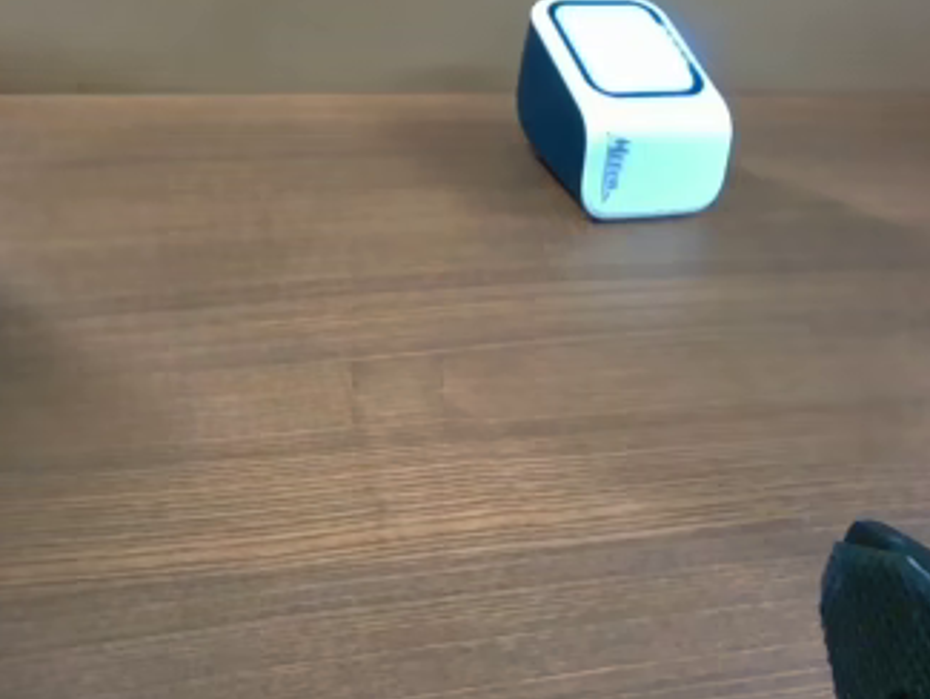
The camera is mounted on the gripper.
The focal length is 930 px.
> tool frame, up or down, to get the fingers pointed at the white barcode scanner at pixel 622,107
down
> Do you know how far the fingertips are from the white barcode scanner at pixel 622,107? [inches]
17
